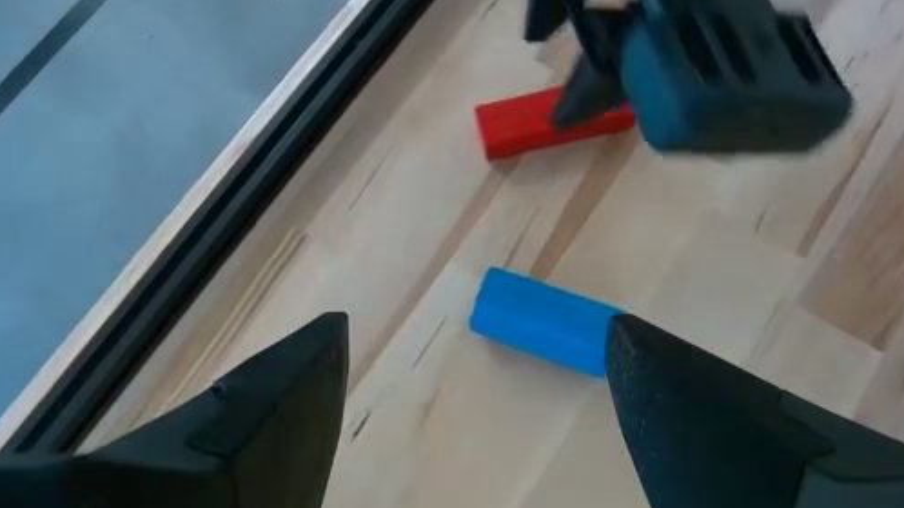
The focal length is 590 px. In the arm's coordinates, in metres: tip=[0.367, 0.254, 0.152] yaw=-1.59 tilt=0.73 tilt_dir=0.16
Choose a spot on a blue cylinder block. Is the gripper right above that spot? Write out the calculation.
Blue cylinder block: at (543, 322)
Where the gripper would land: (516, 415)
Offset right in the picture ≈ 0.013 m
Offset up in the picture ≈ 0.035 m
Picture right, in the arm's axes = (cos(yaw), sin(yaw)) = (cos(-1.59), sin(-1.59)) = (-0.019, -1.000)
Picture up, in the arm's axes = (-sin(yaw), cos(yaw)) = (1.000, -0.019)
Move = offset right × picture right + offset up × picture up = 0.013 × (-0.019, -1.000) + 0.035 × (1.000, -0.019) = (0.035, -0.014) m
Goal = tip + move = (0.367, 0.254) + (0.035, -0.014) = (0.402, 0.240) m
Distance to move = √(0.035² + (-0.014)²) = 0.038 m
Lined up (within 0.02 m)? 0.038 ≥ 0.02, so no
